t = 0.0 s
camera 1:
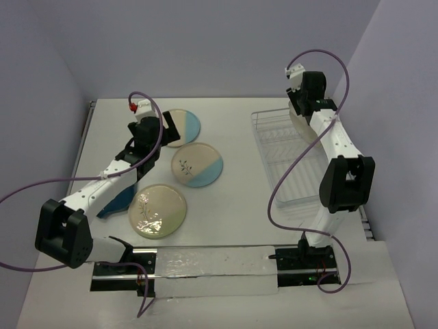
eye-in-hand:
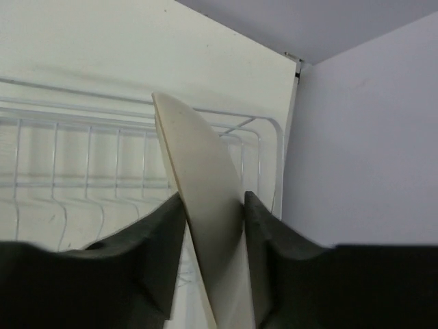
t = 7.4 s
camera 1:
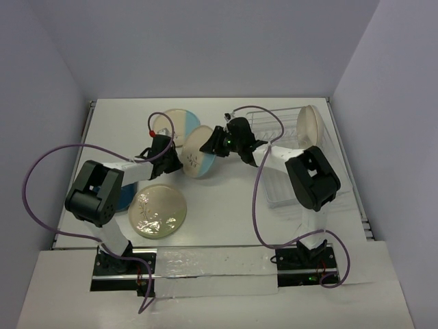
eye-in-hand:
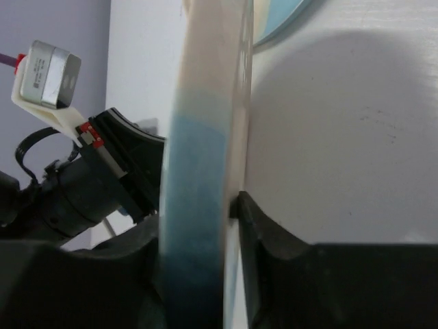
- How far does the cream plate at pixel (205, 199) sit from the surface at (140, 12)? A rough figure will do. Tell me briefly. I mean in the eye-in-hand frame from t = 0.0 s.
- Roughly 12 in in a straight line.
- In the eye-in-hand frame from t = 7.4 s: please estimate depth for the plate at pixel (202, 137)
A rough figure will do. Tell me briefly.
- Close to 3 in.
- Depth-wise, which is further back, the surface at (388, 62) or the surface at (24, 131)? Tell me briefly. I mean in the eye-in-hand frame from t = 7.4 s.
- The surface at (24, 131) is further.
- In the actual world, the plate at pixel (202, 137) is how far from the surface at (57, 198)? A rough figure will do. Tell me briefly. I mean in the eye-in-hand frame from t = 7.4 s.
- Approximately 8 in.
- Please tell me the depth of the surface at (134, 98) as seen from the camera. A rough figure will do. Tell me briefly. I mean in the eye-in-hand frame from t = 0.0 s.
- 13 in or so.
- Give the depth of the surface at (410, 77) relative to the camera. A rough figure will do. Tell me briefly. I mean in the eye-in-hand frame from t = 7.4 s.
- Approximately 6 in.
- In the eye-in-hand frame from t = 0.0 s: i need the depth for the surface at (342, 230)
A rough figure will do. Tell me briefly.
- Maybe 14 in.
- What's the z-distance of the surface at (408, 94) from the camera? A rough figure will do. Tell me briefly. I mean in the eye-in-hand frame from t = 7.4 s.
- It's about 6 in away.
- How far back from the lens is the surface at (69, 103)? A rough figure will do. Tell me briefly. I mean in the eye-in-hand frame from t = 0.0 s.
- Looks like 11 in.
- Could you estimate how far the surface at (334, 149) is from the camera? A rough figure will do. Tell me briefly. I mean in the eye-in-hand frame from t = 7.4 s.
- 7 in, roughly.
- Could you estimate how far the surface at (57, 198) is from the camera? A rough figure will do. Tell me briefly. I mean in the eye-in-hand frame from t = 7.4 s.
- 8 in from the camera.
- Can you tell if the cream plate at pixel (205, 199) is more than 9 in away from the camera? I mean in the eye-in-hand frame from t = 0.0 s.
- No.
